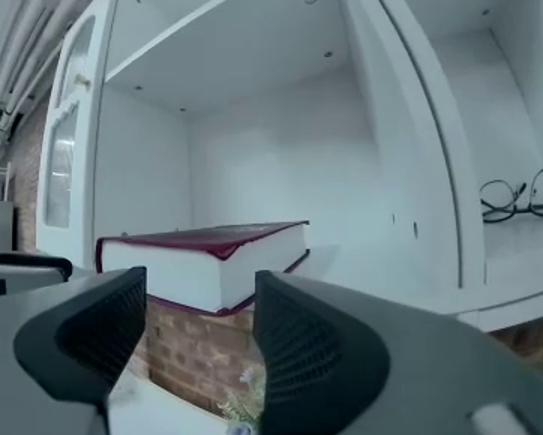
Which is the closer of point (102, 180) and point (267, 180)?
point (102, 180)

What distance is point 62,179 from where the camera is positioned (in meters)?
0.32

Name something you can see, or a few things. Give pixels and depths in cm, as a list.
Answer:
- book [201,255]: 14.0 cm

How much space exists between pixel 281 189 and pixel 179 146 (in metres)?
0.25

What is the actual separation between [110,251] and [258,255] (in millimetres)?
140

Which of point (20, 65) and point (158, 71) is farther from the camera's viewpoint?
point (20, 65)

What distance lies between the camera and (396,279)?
37.7 centimetres

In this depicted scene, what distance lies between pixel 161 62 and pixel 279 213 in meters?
0.33

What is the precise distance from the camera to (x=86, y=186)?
25.9 cm

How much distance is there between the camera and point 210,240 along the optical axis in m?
0.16

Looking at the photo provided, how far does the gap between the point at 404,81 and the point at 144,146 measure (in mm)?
403

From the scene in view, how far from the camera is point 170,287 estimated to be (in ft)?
0.51

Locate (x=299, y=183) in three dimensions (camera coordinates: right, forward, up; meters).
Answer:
(0.050, 0.412, 0.059)

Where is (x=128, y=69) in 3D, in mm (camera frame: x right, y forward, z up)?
(-214, 253, 227)

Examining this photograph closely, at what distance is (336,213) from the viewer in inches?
15.55

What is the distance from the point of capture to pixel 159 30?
38.2 centimetres

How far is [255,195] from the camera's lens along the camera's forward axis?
441 mm

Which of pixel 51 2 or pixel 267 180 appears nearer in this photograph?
pixel 267 180
